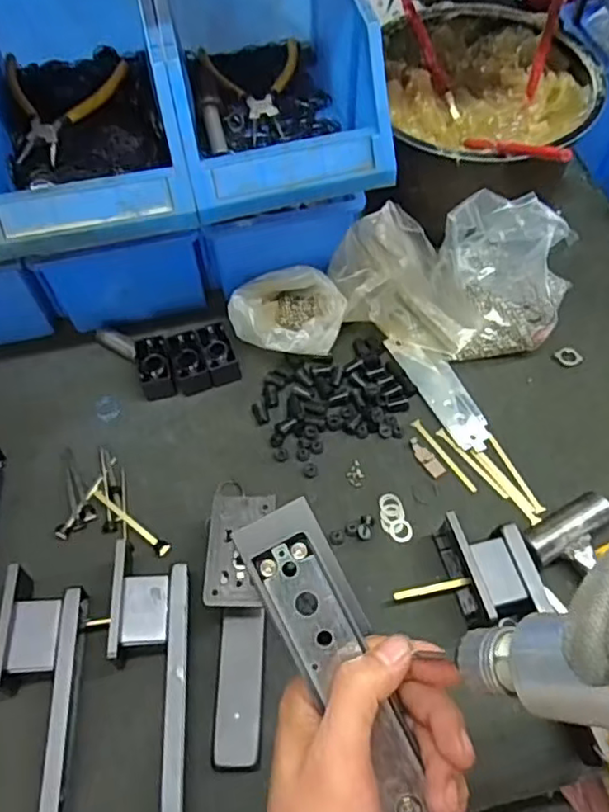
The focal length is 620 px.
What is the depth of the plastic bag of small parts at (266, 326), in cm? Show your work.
Edge pixels: (227, 309), (346, 309)
True size across the view ~ 11.4 cm
Size in pixels = 346 - 227 = 119 px
Distance from the camera = focal length * true size / size in pixels = 620 * 11.4 / 119 = 59.4 cm
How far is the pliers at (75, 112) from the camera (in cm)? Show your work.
Edge pixels: (5, 72), (128, 72)
True size across the view ~ 10.5 cm
Size in pixels = 128 - 5 = 123 px
Distance from the camera = focal length * true size / size in pixels = 620 * 10.5 / 123 = 52.9 cm
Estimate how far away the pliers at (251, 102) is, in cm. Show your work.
Edge pixels: (199, 51), (283, 138)
True size across the view ~ 11.0 cm
Size in pixels = sqrt((283 - 199)**2 + (138 - 51)**2) = 121 px
Distance from the camera = focal length * true size / size in pixels = 620 * 11.0 / 121 = 56.4 cm
